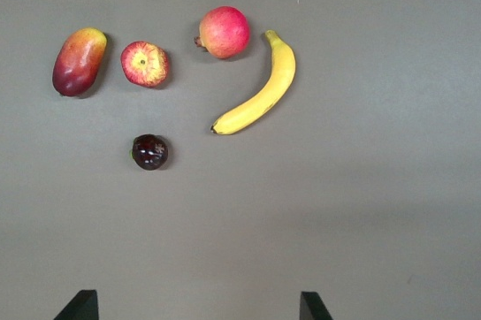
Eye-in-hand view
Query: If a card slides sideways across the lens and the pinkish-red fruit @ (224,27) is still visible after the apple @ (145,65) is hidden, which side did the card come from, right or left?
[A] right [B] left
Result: [B] left
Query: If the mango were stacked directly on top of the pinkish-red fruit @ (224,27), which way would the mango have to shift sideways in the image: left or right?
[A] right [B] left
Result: [A] right
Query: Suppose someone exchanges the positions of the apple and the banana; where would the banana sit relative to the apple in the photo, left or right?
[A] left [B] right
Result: [A] left
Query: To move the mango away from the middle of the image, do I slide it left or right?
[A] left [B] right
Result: [A] left
